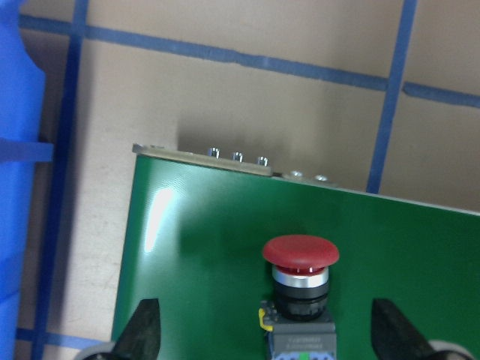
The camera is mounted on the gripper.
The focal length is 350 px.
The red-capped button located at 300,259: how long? approx. 43 millimeters
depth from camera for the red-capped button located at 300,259 approx. 189 millimeters
